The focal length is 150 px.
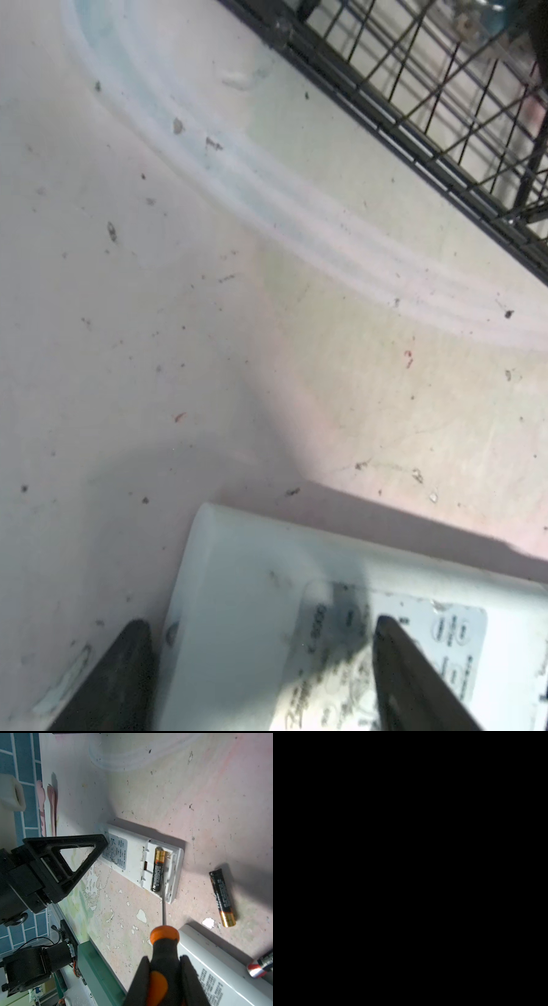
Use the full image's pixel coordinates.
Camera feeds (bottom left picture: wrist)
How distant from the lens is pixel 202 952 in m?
0.12

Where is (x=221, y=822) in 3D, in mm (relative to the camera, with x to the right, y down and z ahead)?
(67, -34, 112)

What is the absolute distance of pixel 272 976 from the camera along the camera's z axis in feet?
0.31

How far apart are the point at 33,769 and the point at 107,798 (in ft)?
1.42

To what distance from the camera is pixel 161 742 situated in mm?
149

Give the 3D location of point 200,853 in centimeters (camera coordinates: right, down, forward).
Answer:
(5.7, -1.3, 12.9)

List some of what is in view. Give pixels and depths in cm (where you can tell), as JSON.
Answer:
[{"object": "remote control", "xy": [132, 855], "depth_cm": 18.3}, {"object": "lone battery", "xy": [158, 870], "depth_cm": 14.8}, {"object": "orange-handled screwdriver", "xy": [163, 943]}]

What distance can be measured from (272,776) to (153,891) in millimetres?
127

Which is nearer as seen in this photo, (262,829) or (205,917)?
(262,829)

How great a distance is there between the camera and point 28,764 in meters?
0.53

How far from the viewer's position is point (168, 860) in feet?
0.48

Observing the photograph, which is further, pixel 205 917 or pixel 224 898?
pixel 205 917

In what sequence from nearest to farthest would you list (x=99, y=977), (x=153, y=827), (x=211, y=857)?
(x=211, y=857), (x=153, y=827), (x=99, y=977)

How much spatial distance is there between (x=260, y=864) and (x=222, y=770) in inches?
2.77

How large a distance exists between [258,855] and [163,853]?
0.08 meters

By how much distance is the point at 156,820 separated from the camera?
16.7cm

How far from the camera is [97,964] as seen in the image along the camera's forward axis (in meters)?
0.33

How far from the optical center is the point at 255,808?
9.3 cm
